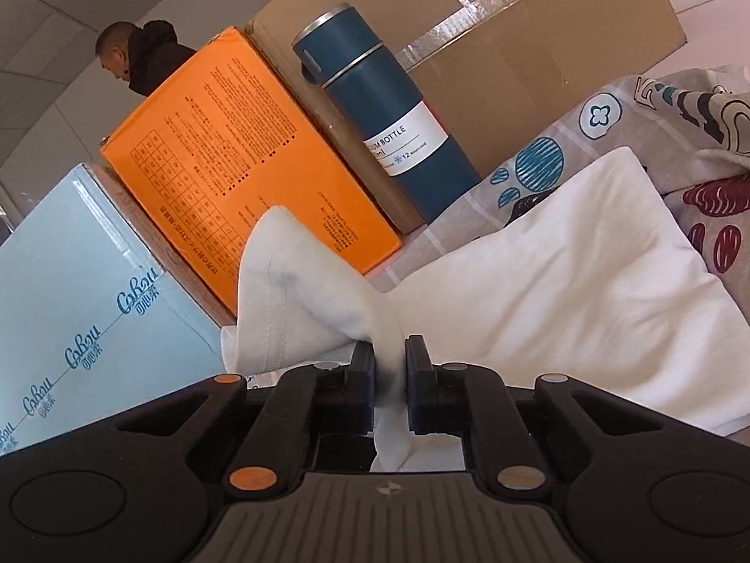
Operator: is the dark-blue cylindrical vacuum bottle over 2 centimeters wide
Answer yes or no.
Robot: yes
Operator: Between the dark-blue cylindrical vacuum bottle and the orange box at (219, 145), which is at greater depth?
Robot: the orange box
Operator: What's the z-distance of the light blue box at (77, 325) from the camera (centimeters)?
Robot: 37.8 centimeters
